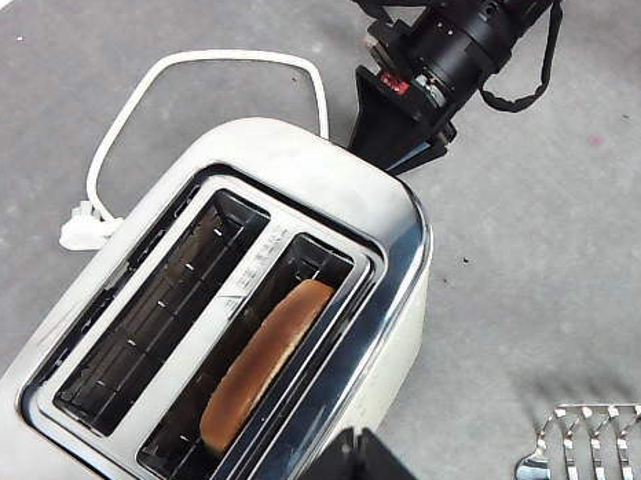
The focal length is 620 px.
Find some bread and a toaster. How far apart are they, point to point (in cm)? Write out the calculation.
Bread: pixel (292, 318), depth ≈ 30.0 cm
Toaster: pixel (92, 465), depth ≈ 29.5 cm
Difference across the image ≈ 11.6 cm
Depth difference = 30.0 - 29.5 = 0.5 cm
Straight-line distance = √(difference across the image² + depth difference²) = √(11.6² + 0.5²) = 11.6 cm
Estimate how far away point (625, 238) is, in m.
0.513
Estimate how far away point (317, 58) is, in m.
0.590
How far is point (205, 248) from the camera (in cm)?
36.7
